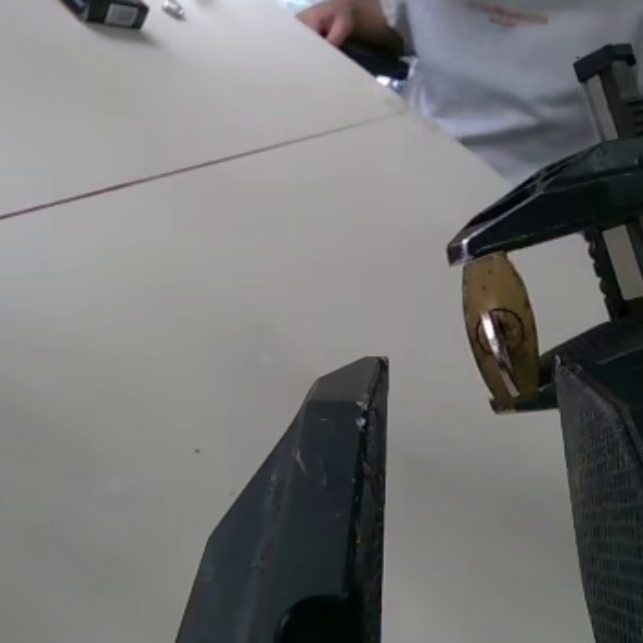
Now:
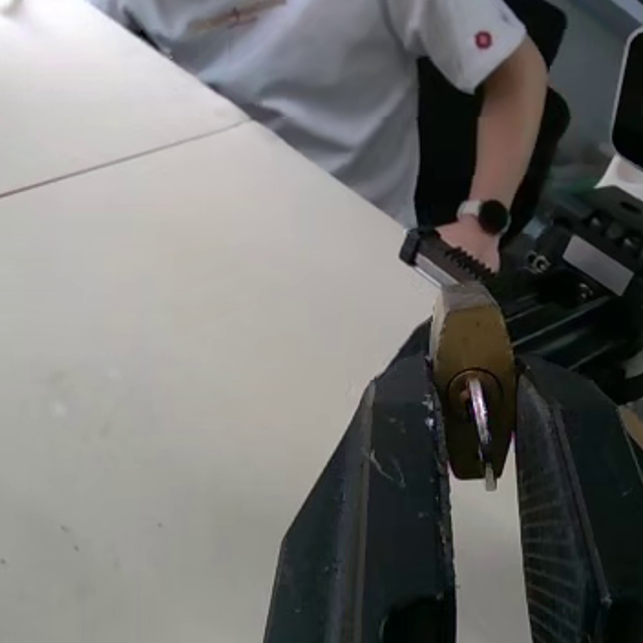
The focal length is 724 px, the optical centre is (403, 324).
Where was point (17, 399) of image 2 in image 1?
[235, 347]
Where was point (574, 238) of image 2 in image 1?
moved
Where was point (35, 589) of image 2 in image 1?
hidden
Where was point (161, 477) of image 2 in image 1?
hidden
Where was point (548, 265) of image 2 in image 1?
moved
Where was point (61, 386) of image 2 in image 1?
[271, 339]
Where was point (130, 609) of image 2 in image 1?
hidden
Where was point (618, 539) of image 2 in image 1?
on the gripper
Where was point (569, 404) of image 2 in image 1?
on the gripper
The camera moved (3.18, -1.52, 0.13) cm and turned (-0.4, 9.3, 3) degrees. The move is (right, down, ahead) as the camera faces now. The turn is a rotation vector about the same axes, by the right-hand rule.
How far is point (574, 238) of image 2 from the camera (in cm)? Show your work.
Match in image 1: it moved, so can't triangulate
Estimated depth ≈ 17.4 cm
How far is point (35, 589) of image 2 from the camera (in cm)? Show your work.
Match in image 1: hidden, so can't triangulate
Estimated depth ≈ 19.8 cm
